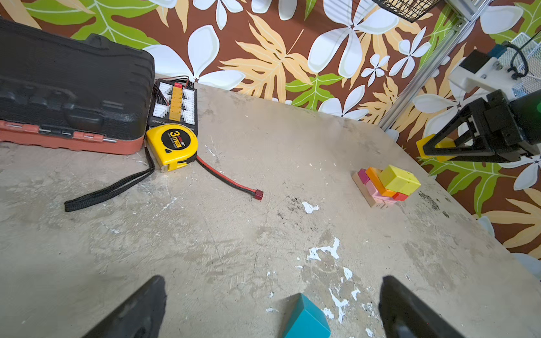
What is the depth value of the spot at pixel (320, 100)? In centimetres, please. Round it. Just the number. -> 69
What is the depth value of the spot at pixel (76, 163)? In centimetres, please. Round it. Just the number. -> 24
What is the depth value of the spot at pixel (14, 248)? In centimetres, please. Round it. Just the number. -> 17
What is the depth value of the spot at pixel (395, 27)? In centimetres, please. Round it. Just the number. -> 60
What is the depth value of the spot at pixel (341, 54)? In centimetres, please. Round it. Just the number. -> 60
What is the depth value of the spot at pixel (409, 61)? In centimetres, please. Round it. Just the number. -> 71
